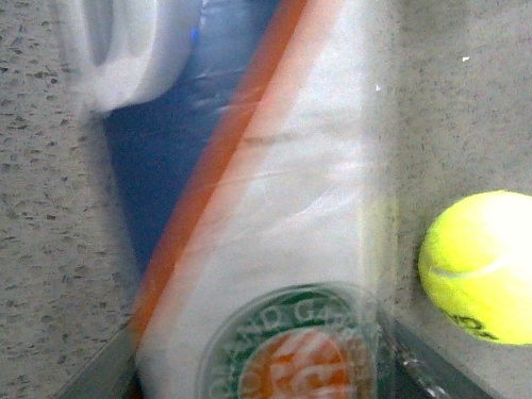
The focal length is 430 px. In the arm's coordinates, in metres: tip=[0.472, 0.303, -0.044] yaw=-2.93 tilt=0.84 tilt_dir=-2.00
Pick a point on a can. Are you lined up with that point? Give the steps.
Can: at (284, 223)
Spot straight below the gripper: (172, 300)
Error right in the picture ~ -0.020 m, ignoring height (the point only appears right of the landing spot because of the viewpoint)
Error up in the picture ~ 0.018 m
Picture right, in the arm's axes = (cos(yaw), sin(yaw)) = (cos(-2.93), sin(-2.93)) = (-0.978, -0.210)
Picture up, in the arm's axes = (-sin(yaw), cos(yaw)) = (0.210, -0.978)
Move = error right * picture right + error up * picture up = -0.020 * (-0.978, -0.210) + 0.018 * (0.210, -0.978) = (0.023, -0.013) m
Goal = tip + move = (0.472, 0.303) + (0.023, -0.013) = (0.495, 0.290) m
Length of the move = sqrt(0.023**2 + (-0.013)**2) = 0.026 m
Lined up (within 0.02 m)? 0.026 >= 0.02, so no
